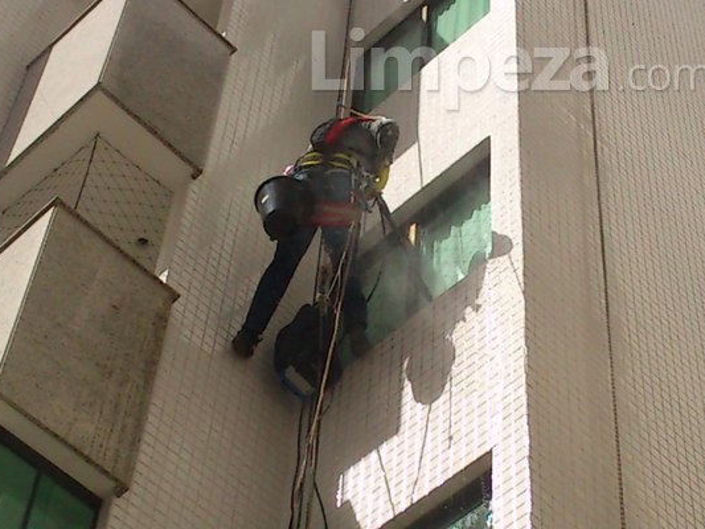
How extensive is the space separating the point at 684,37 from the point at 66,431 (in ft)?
27.9

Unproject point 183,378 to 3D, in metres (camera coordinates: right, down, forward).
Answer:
(-0.87, 0.59, 13.85)

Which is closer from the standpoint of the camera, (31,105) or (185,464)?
(185,464)

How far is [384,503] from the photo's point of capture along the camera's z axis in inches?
501

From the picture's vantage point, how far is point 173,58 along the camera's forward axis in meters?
16.4

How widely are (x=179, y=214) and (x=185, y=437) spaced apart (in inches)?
82.9

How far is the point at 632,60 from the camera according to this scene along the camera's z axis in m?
17.8

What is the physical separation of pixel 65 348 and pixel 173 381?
3.70ft

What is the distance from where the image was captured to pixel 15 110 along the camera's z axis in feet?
56.8

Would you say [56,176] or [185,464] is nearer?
[185,464]

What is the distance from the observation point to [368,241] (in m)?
15.8

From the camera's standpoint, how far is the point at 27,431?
40.0 ft

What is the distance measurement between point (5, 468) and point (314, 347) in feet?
8.90

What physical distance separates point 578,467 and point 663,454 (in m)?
1.07

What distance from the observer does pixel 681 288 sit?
1508 centimetres

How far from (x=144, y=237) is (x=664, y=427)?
411 centimetres

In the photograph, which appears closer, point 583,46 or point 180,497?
point 180,497

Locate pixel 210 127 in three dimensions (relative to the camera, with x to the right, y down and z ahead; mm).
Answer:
(-855, -827, 16296)

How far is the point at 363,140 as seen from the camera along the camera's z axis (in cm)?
1520

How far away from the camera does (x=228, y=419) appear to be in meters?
14.0

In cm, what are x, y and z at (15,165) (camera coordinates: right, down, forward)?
(-200, -58, 1599)
